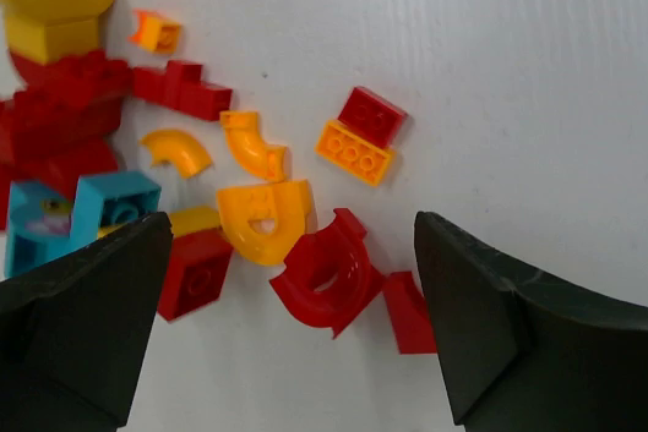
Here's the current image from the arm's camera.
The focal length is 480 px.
Were the photo printed and hung upside down on a wall, which of the red arch at pixel (328, 267) or the red block at pixel (374, 113) would be seen nearer the ceiling?
the red arch
If the red brick at pixel (196, 275) tows the red arch at pixel (328, 267) behind it, which way is the pair heading in the image, right or left?
left
A curtain drawn sideways across the camera's view hides the red brick at pixel (196, 275) sooner than the red block at pixel (374, 113). Was it drawn from the left or right?
left
